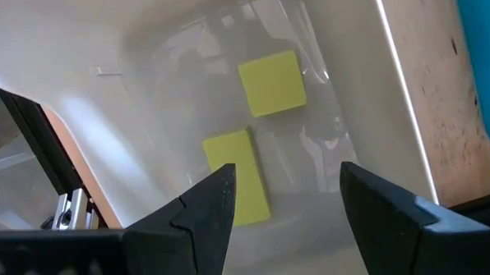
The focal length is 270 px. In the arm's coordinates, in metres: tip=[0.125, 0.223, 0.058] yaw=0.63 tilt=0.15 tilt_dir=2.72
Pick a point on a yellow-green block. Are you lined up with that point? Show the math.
Yellow-green block: pixel (270, 74)
Where the gripper would land: (290, 130)
Offset right in the picture: about -0.012 m
Offset up in the picture: about 0.038 m
Picture right, in the arm's axes = (cos(yaw), sin(yaw)) = (cos(0.63), sin(0.63)) = (0.808, 0.589)
Picture up, in the arm's axes = (-sin(yaw), cos(yaw)) = (-0.589, 0.808)
Move = offset right * picture right + offset up * picture up = -0.012 * (0.808, 0.589) + 0.038 * (-0.589, 0.808) = (-0.032, 0.024) m
Goal = tip + move = (0.125, 0.223) + (-0.032, 0.024) = (0.093, 0.247) m
Distance to move = sqrt((-0.032)^2 + 0.024^2) = 0.040 m
Lined up (within 0.02 m)? 0.040 >= 0.02, so no
